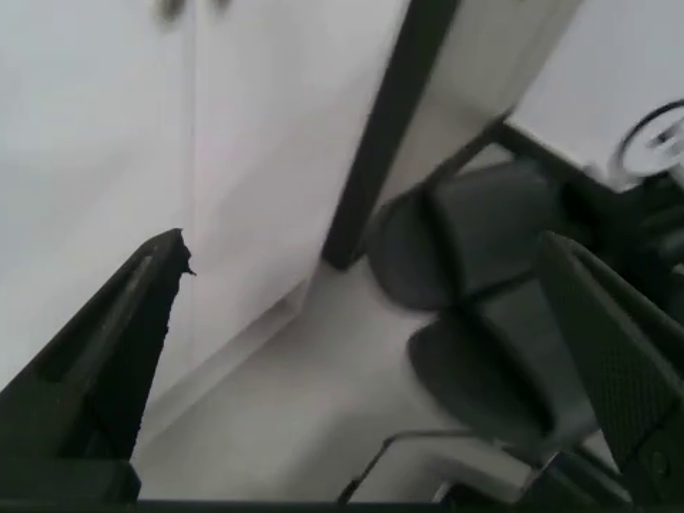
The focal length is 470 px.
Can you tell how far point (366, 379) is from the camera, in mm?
827 mm.
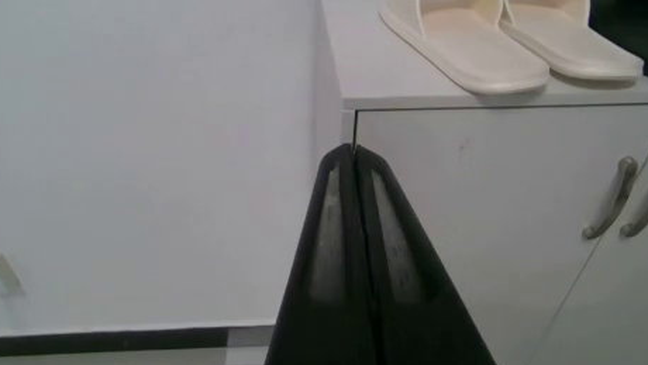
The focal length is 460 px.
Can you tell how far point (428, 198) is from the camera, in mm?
341 mm.
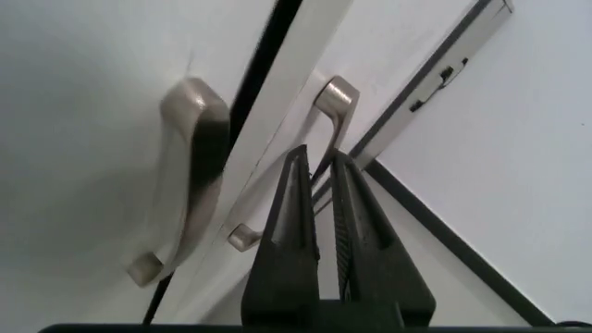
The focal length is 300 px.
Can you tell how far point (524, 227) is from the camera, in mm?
1005 mm.
